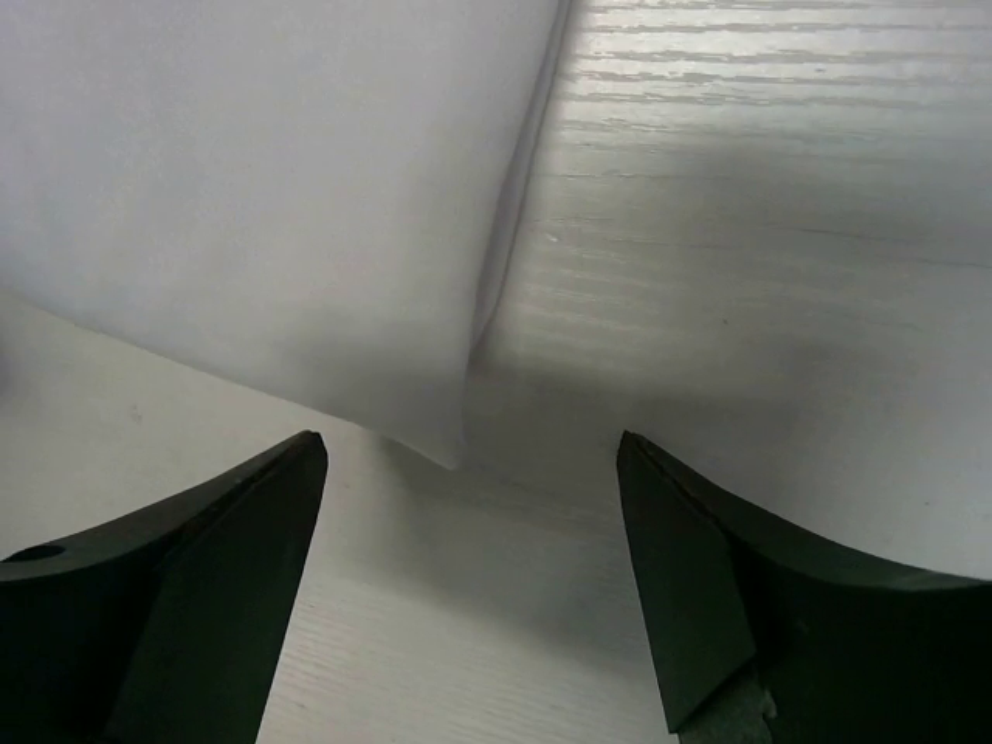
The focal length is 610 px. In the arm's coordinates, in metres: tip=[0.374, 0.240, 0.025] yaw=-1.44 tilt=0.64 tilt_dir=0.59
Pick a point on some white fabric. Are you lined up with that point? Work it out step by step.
White fabric: pixel (253, 189)
Spot straight below the gripper: (486, 431)
Gap right in the picture ≈ -0.063 m
Gap up in the picture ≈ 0.060 m
Picture right, in the arm's axes = (cos(yaw), sin(yaw)) = (cos(-1.44), sin(-1.44)) = (0.130, -0.991)
Picture up, in the arm's axes = (-sin(yaw), cos(yaw)) = (0.991, 0.130)
Move = gap right · picture right + gap up · picture up = -0.063 · (0.130, -0.991) + 0.060 · (0.991, 0.130) = (0.051, 0.070) m
Goal = tip + move = (0.374, 0.240) + (0.051, 0.070) = (0.425, 0.310) m
Distance to move = √(0.051² + 0.070²) = 0.087 m
Lined up (within 0.02 m)? 0.087 ≥ 0.02, so no
